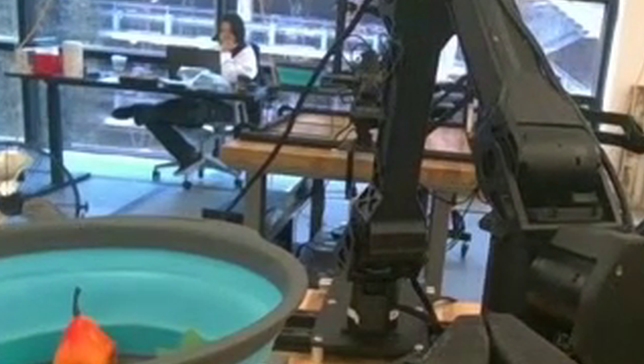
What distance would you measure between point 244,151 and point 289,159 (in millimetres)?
133

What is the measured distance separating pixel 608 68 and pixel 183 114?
2467 mm

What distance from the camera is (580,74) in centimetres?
380.9

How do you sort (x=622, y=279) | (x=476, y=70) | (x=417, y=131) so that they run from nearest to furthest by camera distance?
1. (x=622, y=279)
2. (x=476, y=70)
3. (x=417, y=131)

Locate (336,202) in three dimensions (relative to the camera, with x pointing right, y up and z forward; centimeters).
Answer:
(8.2, -10.6, 334.8)

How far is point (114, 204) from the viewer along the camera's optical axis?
3646mm

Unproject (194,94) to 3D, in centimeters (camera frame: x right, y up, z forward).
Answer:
(-67.5, 46.7, 379.1)

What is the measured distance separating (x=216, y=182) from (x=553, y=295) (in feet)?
12.316

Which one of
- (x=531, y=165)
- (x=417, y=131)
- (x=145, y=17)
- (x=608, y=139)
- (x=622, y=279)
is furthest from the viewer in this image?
(x=145, y=17)

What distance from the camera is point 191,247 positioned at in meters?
0.386

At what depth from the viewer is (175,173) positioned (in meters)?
4.048

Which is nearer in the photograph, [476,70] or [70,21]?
[476,70]

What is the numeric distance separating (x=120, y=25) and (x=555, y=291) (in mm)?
4203

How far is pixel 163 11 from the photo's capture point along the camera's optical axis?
13.654 ft

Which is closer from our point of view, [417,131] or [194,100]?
[417,131]

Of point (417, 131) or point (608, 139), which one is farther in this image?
point (608, 139)

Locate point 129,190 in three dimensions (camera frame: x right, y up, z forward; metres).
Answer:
(-1.052, -0.055, 3.897)

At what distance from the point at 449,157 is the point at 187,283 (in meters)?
1.711

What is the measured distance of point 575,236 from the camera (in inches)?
14.28

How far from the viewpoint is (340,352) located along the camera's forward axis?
27.35 inches

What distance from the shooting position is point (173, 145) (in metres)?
3.930

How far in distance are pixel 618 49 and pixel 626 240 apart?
12.484 ft

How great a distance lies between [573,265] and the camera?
13.82 inches
